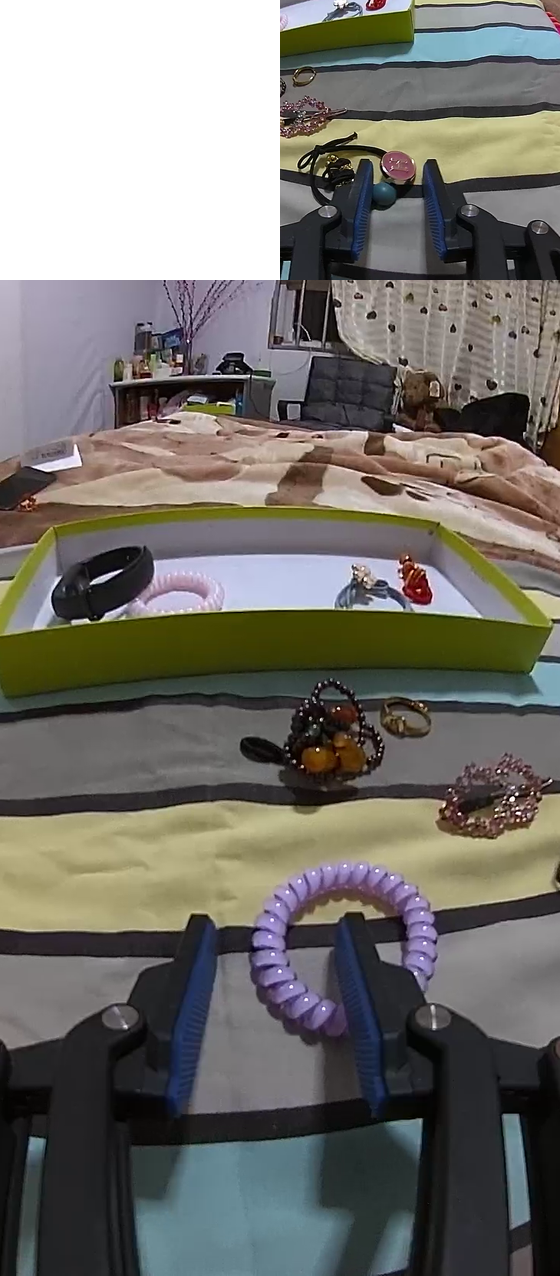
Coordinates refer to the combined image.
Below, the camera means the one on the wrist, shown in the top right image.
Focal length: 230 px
In the real world, how wide is the pink-and-gold round charm located at (398, 166)?
roughly 0.019 m
How far back from the lens is the pink-and-gold round charm located at (398, 166)?
roughly 0.125 m
